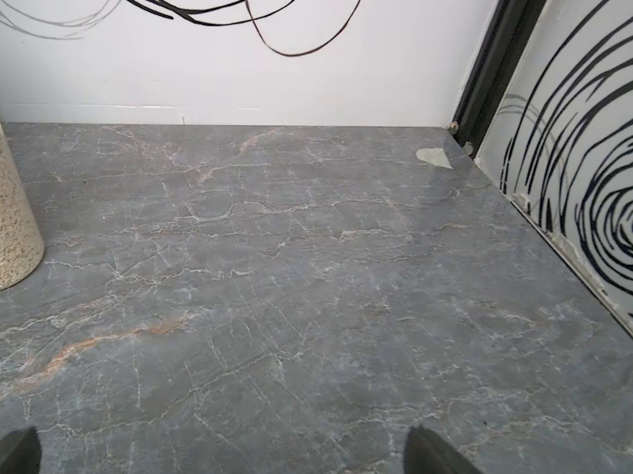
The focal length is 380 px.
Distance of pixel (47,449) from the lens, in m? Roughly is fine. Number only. 0.16
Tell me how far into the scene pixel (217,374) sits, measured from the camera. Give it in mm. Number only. 208
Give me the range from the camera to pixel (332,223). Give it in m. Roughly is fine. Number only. 0.33
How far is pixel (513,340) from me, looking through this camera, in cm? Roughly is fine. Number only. 27
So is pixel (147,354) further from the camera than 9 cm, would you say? Yep
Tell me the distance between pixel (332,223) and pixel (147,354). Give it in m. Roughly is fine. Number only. 0.18
